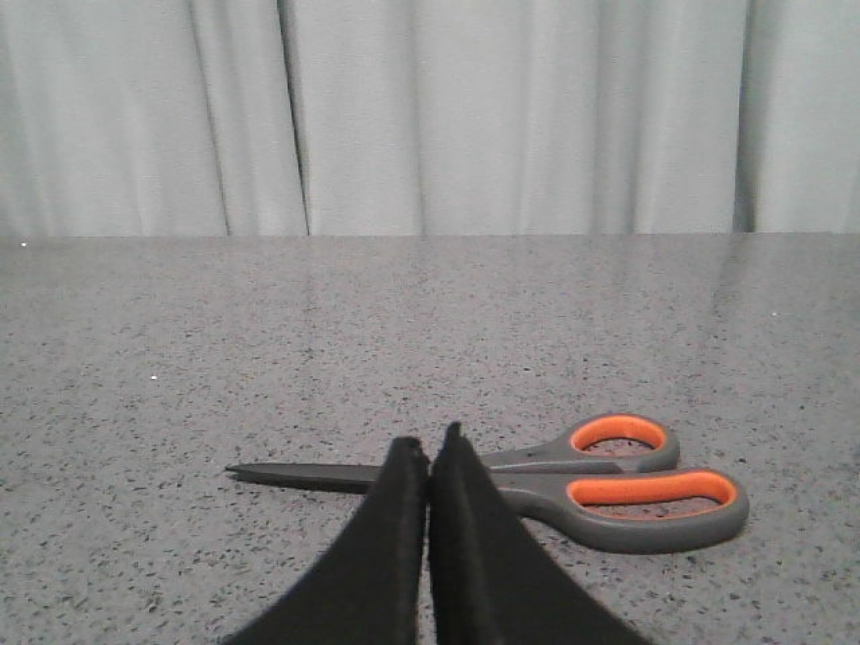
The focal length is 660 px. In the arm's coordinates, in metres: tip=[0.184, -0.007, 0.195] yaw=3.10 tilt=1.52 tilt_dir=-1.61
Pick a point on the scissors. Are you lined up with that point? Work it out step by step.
Scissors: pixel (538, 481)
Going straight down, the gripper lands: below the picture
Gap right in the picture ≈ 0.044 m
Gap up in the picture ≈ 0.115 m
Picture right, in the arm's axes = (cos(yaw), sin(yaw)) = (cos(3.10), sin(3.10)) = (-0.999, 0.042)
Picture up, in the arm's axes = (-sin(yaw), cos(yaw)) = (-0.042, -0.999)
Move = gap right · picture right + gap up · picture up = 0.044 · (-0.999, 0.042) + 0.115 · (-0.042, -0.999) = (-0.049, -0.113) m
New position = tip + move = (0.184, -0.007) + (-0.049, -0.113) = (0.135, -0.120) m
Length of the move = √((-0.049)² + (-0.113)²) = 0.123 m
Lined up (within 0.02 m)? 0.123 ≥ 0.02, so no
